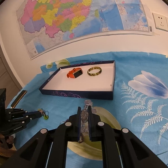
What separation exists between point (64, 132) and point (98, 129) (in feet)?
0.11

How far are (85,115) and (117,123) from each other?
0.247 feet

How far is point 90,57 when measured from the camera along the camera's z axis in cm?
41.5

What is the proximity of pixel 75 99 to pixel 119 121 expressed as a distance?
14.6 cm

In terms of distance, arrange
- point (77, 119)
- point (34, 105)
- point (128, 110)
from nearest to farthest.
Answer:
point (77, 119) < point (128, 110) < point (34, 105)

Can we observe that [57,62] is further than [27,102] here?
Yes

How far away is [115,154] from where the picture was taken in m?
0.04

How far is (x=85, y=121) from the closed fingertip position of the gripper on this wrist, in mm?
21

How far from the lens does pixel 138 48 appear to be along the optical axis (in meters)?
0.30

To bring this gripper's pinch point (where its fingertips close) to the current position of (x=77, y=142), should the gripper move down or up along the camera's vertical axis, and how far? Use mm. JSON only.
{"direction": "down", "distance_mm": 76}

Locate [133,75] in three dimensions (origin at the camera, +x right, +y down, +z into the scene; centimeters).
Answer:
(17.9, -3.5, 24.5)

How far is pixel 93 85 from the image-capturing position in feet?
0.86

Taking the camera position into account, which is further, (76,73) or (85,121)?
(76,73)

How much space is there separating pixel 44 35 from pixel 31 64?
38.9cm

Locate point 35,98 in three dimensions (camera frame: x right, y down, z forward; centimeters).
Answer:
(-22.7, 6.1, 31.7)

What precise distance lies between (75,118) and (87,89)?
17.3 cm

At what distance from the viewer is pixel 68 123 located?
7.6 centimetres

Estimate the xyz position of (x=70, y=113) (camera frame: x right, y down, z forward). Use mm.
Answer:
(-36, 78, 202)

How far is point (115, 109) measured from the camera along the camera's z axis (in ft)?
0.56

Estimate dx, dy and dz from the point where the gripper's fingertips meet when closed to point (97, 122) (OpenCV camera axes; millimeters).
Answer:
(15, -3, -46)

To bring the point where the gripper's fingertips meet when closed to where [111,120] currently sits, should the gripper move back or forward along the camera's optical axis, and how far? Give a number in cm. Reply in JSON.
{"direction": "forward", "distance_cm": 2.5}

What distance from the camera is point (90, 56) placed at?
1.363ft

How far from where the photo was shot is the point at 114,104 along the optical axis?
0.18m

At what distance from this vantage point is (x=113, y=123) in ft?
0.47

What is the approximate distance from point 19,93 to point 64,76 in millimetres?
362

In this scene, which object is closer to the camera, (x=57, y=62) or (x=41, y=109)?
(x=41, y=109)

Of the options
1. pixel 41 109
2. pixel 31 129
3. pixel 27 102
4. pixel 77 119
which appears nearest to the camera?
pixel 77 119
